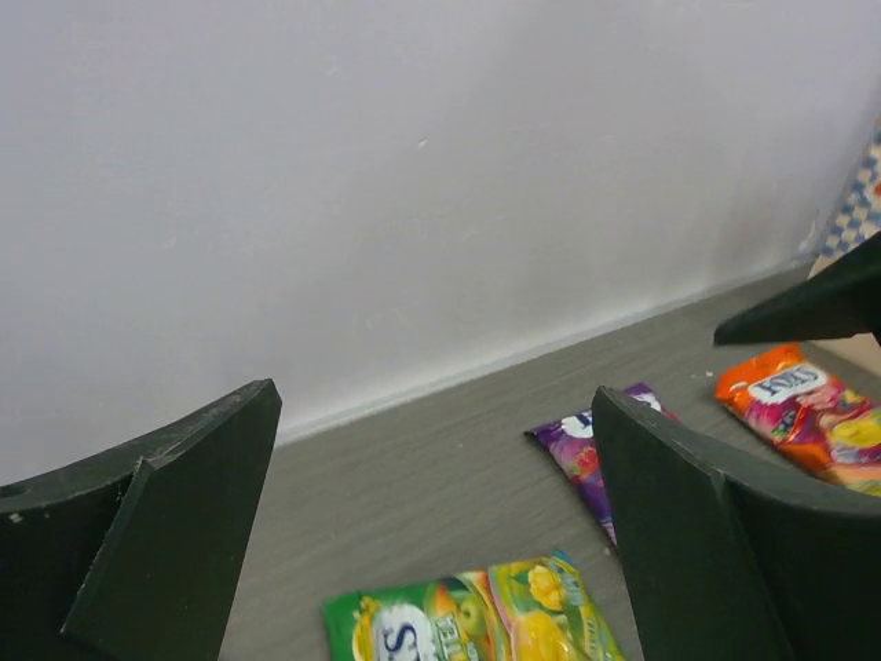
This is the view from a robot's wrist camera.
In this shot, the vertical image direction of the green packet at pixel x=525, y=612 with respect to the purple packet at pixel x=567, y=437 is down.
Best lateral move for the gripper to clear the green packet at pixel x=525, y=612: left.
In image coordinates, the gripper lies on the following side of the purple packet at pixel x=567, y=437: left.
